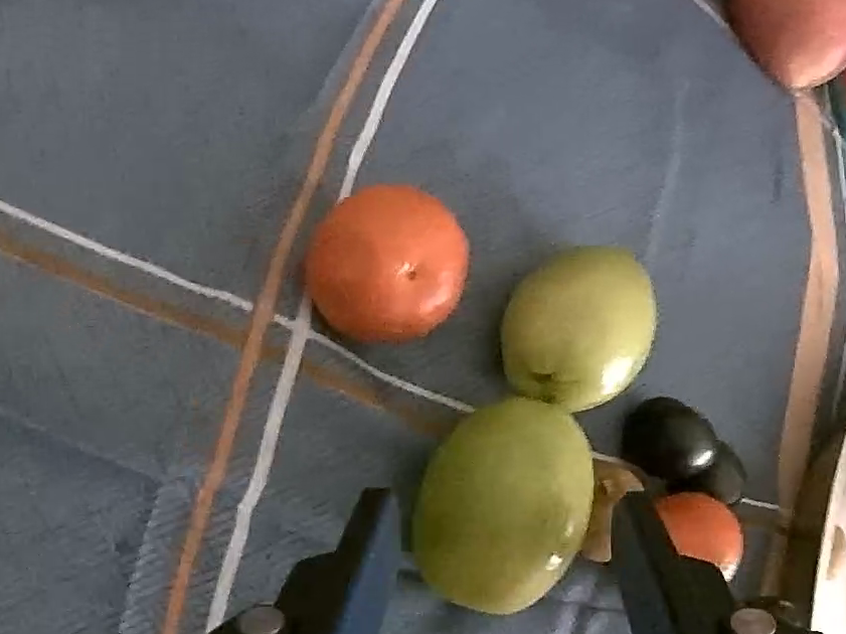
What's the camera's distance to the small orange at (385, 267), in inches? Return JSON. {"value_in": 5.0}
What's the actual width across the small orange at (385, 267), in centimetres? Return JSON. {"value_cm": 3.6}
